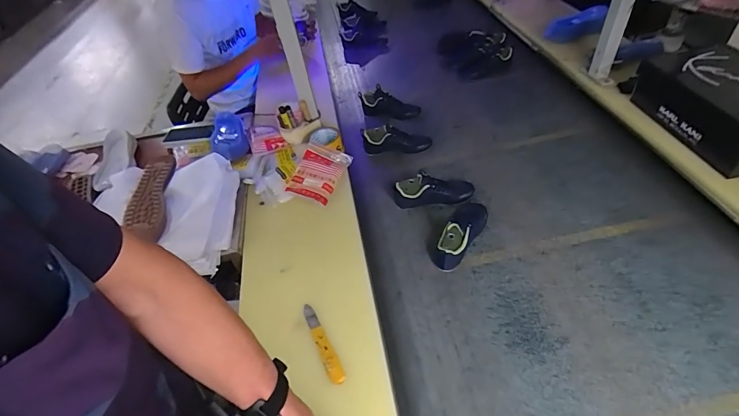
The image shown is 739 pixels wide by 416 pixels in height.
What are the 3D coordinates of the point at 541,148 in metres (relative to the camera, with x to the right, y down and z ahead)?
(0.463, -0.160, 1.012)

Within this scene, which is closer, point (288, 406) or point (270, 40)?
point (288, 406)

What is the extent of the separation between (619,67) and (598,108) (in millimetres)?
212

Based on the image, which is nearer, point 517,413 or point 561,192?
point 517,413

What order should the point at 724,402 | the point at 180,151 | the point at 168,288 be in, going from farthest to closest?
1. the point at 180,151
2. the point at 724,402
3. the point at 168,288

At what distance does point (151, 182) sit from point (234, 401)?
770mm

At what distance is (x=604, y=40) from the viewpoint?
107.0cm

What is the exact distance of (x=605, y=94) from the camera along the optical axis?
112.4 cm

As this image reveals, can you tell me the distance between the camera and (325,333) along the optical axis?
684mm

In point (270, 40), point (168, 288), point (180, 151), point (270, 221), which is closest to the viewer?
point (168, 288)

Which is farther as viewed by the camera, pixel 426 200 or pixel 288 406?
pixel 426 200

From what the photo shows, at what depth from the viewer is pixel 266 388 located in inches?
15.50

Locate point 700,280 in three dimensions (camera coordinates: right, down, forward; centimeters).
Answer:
(65.4, 14.3, 74.1)

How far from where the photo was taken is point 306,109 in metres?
1.031

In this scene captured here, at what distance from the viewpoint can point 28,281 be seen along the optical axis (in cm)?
22.2

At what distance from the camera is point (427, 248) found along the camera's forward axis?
0.834m

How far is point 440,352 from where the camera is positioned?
0.693 meters

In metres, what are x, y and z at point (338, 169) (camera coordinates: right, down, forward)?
(-0.081, -0.098, 0.967)

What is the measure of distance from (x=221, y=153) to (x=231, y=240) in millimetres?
255

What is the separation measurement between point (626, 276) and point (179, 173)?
1062 mm

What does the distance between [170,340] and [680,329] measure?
2.688 feet

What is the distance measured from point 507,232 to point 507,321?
0.211m

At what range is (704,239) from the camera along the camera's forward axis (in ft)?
2.667
